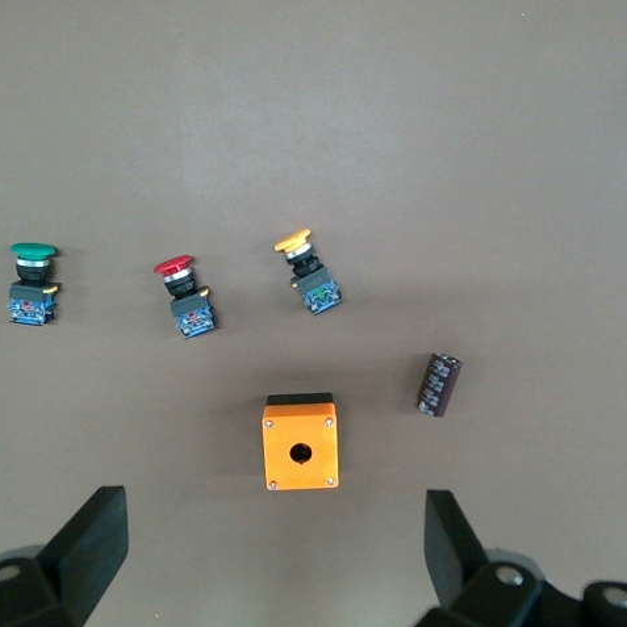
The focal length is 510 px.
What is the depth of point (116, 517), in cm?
14.4
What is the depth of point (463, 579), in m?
0.11
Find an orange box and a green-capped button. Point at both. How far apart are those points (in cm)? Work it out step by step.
Orange box: at (299, 421), depth ≈ 49.1 cm
Green-capped button: at (26, 250), depth ≈ 49.2 cm
Gap in the image plane ≈ 31.2 cm
Depth gap = 49.2 - 49.1 = 0.1 cm
Total distance = √(gap in the image plane² + depth gap²) = √(31.2² + 0.1²) = 31.2 cm
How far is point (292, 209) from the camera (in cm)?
51.0
